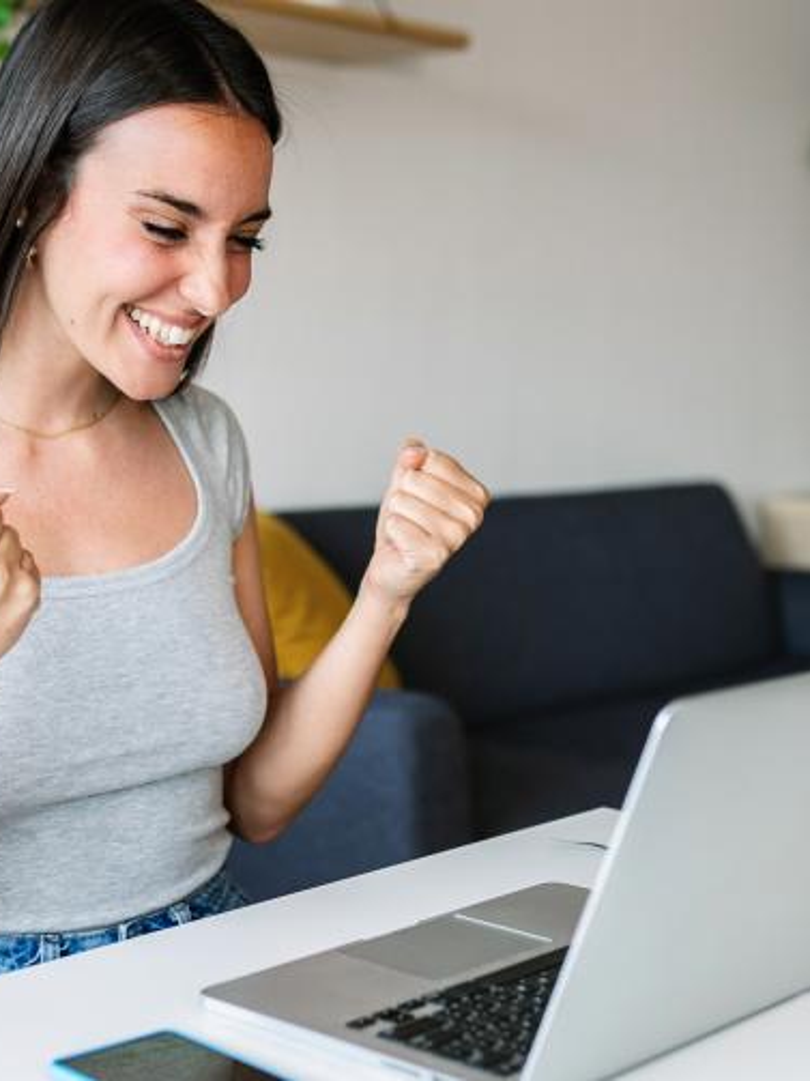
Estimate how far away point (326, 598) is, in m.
2.664
